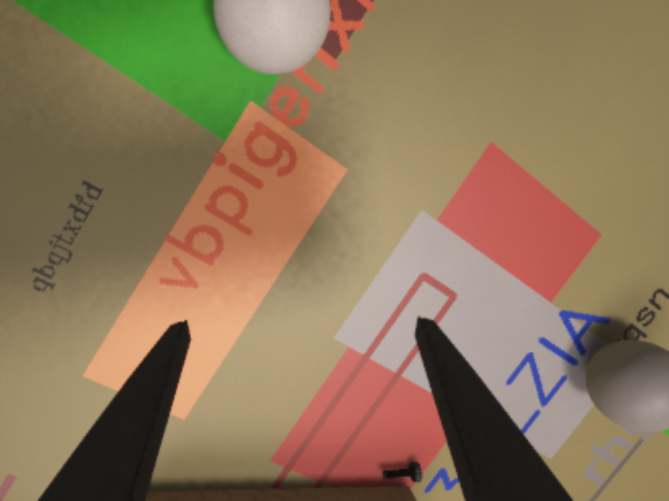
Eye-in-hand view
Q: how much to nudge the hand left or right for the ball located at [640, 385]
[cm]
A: 14.8 centimeters right
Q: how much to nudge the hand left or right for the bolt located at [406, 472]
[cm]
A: 4.8 centimeters right
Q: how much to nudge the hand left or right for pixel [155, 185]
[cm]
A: 5.6 centimeters left
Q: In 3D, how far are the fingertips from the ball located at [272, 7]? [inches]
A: 3.7 inches
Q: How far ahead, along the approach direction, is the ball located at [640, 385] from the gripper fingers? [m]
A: 0.055 meters
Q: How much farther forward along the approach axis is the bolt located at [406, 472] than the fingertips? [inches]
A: 2.0 inches
